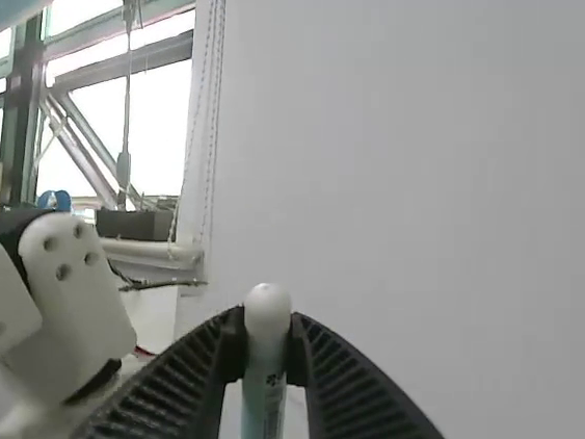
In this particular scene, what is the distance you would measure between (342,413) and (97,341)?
0.328 feet

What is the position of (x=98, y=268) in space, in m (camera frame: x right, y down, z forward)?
(-0.063, 0.016, 0.154)

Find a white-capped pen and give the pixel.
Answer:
(265, 310)

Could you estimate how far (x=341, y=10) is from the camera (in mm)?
532

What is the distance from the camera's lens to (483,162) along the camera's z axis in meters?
0.429

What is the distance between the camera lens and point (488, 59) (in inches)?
17.06

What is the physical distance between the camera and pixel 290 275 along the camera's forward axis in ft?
1.789

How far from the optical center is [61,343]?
0.150 m

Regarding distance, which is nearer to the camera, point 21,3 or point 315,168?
point 315,168

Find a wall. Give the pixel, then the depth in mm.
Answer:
(423, 183), 461 mm

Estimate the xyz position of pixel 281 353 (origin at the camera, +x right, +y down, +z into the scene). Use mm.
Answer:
(-3, 35, 122)

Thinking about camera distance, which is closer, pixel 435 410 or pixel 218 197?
pixel 435 410

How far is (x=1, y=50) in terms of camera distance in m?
1.179

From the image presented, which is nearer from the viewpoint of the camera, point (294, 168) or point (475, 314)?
point (475, 314)

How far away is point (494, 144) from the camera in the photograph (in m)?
0.425

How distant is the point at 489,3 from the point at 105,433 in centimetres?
47.8

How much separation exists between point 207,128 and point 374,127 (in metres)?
0.251

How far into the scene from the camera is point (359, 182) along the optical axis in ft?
1.645

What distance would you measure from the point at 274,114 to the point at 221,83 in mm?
107

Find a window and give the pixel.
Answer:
(112,131)
